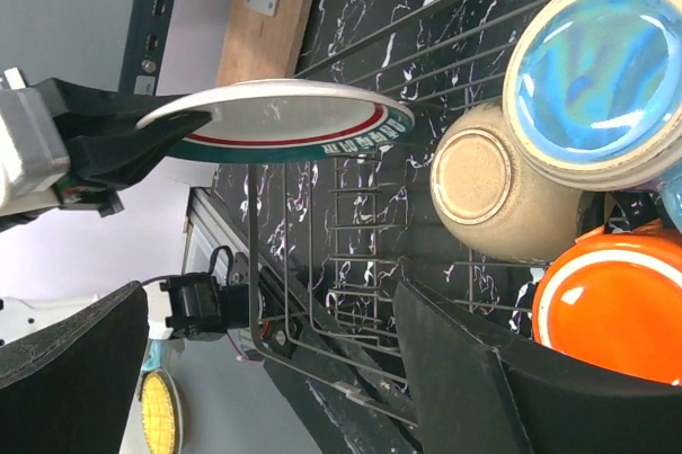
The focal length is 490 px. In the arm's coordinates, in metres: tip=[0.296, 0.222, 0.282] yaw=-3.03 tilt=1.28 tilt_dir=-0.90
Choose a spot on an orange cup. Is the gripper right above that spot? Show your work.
Orange cup: at (641, 311)
Going straight down, the gripper lands at: (551, 271)
Error right in the picture ≈ 0.037 m
Error up in the picture ≈ -0.016 m
Picture right, in the arm's axes = (cos(yaw), sin(yaw)) = (cos(-3.03), sin(-3.03)) = (-0.994, -0.111)
Picture up, in the arm's axes = (-sin(yaw), cos(yaw)) = (0.111, -0.994)
Move = error right * picture right + error up * picture up = 0.037 * (-0.994, -0.111) + (-0.016) * (0.111, -0.994) = (-0.039, 0.012) m
Target = tip + move = (0.296, 0.222) + (-0.039, 0.012) = (0.257, 0.234) m
Distance to move = sqrt((-0.039)^2 + 0.012^2) = 0.041 m
Lined up (within 0.02 m)? 0.041 >= 0.02, so no
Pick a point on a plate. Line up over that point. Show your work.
Plate: at (283, 119)
Going straight down, the gripper lands at: (551, 271)
Error right in the picture ≈ -0.203 m
Error up in the picture ≈ 0.119 m
Picture right, in the arm's axes = (cos(yaw), sin(yaw)) = (cos(-3.03), sin(-3.03)) = (-0.994, -0.111)
Picture up, in the arm's axes = (-sin(yaw), cos(yaw)) = (0.111, -0.994)
Move = error right * picture right + error up * picture up = -0.203 * (-0.994, -0.111) + 0.119 * (0.111, -0.994) = (0.215, -0.096) m
Target = tip + move = (0.296, 0.222) + (0.215, -0.096) = (0.511, 0.126) m
Distance to move = sqrt(0.215^2 + (-0.096)^2) = 0.235 m
Already lined up (within 0.02 m)? 0.235 >= 0.02, so no
